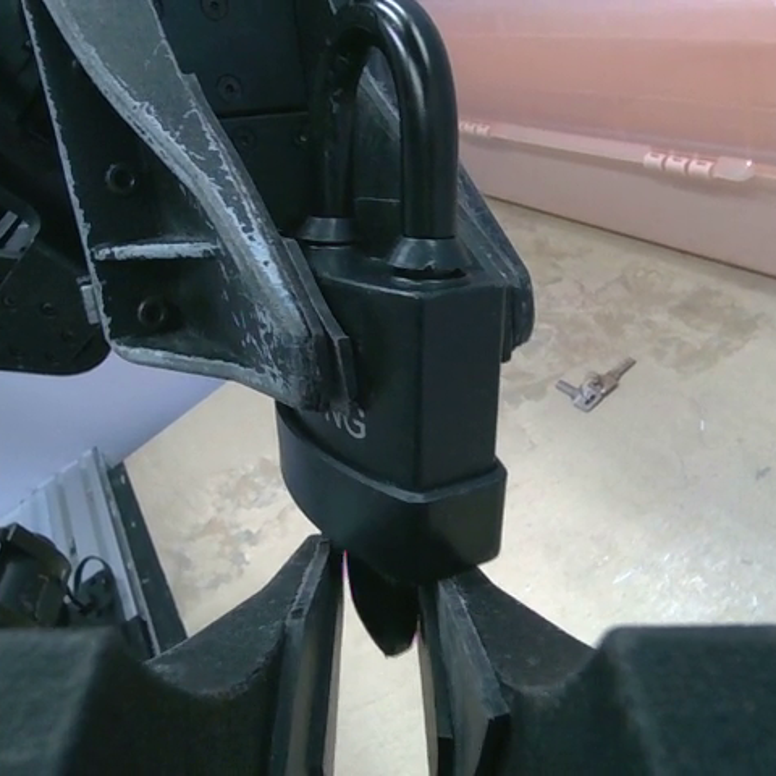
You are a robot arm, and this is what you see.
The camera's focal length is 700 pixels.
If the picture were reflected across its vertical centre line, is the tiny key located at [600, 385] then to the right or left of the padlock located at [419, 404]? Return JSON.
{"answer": "left"}
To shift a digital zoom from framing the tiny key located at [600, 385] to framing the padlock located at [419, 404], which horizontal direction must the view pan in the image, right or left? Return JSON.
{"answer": "left"}
